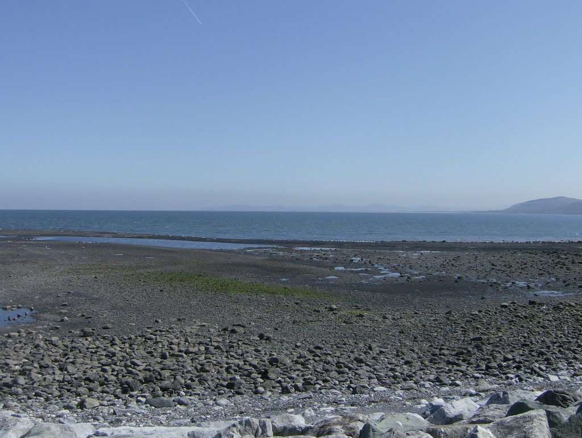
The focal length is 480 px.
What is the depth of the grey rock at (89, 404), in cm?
818.0
